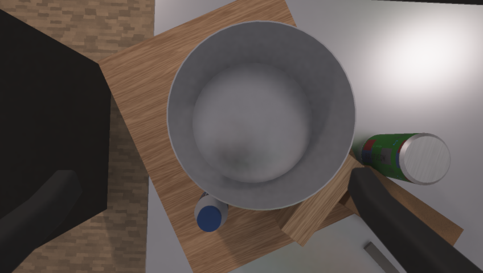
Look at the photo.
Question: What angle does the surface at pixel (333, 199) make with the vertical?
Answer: 90 deg

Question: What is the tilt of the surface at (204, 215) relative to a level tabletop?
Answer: 0 deg

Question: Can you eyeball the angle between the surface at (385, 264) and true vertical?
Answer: 90 deg

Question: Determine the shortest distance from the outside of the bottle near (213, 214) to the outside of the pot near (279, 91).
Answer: 15 millimeters

